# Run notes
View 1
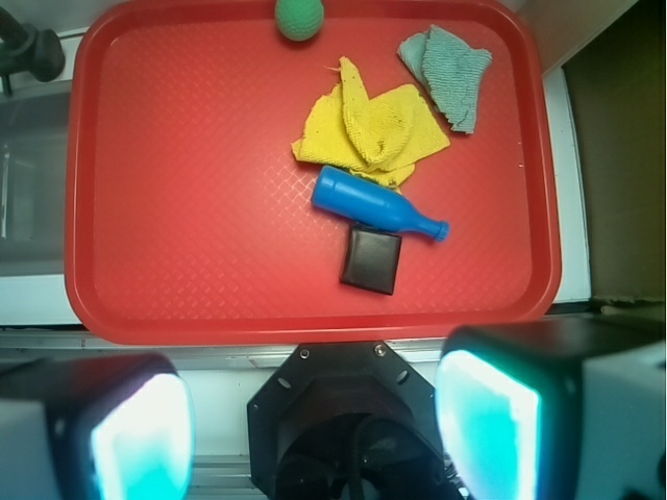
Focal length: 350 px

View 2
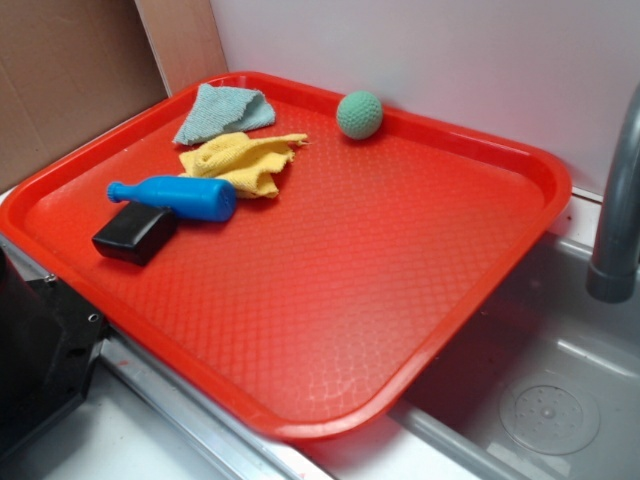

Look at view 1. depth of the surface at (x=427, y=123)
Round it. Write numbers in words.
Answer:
Twenty-nine centimetres.
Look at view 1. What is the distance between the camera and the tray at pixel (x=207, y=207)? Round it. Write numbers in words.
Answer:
Twenty-nine centimetres.
